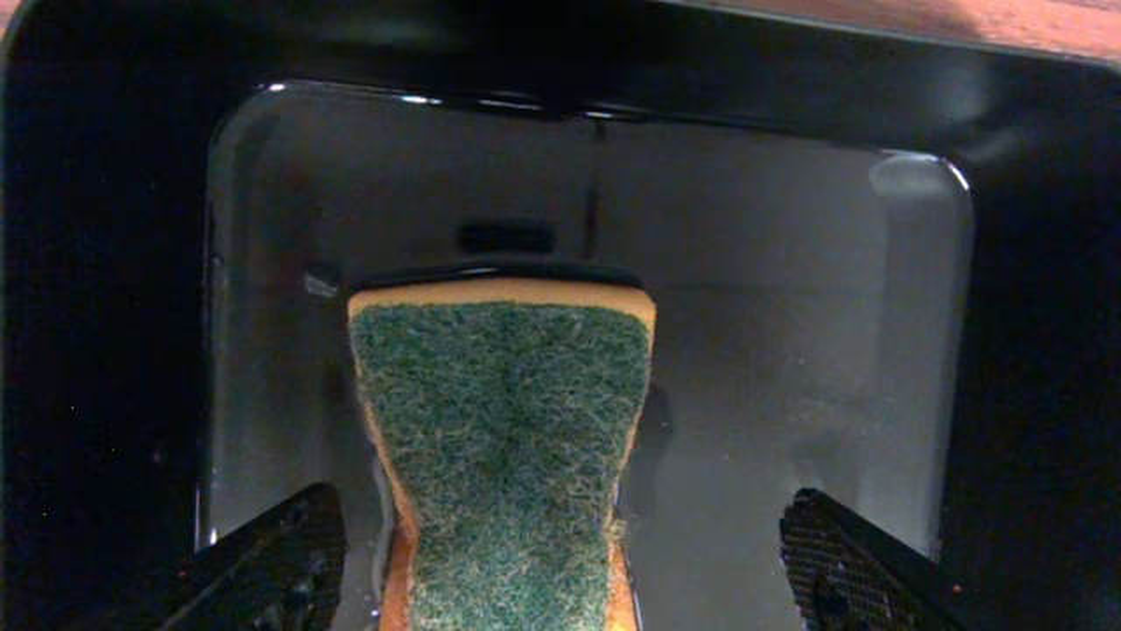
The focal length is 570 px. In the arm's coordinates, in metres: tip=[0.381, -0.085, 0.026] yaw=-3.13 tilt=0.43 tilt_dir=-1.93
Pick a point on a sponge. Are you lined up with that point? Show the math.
Sponge: pixel (503, 360)
Spot straight below the gripper: (554, 509)
Error right in the image ~ -0.010 m
Error up in the image ~ 0.026 m
Image right, in the arm's axes = (cos(yaw), sin(yaw)) = (cos(-3.13), sin(-3.13)) = (-1.000, -0.012)
Image up, in the arm's axes = (-sin(yaw), cos(yaw)) = (0.012, -1.000)
Move = error right * image right + error up * image up = -0.010 * (-1.000, -0.012) + 0.026 * (0.012, -1.000) = (0.010, -0.026) m
Goal = tip + move = (0.381, -0.085) + (0.010, -0.026) = (0.391, -0.111) m
Length of the move = sqrt(0.010**2 + (-0.026)**2) = 0.028 m
Lined up (within 0.02 m)? 0.028 >= 0.02, so no
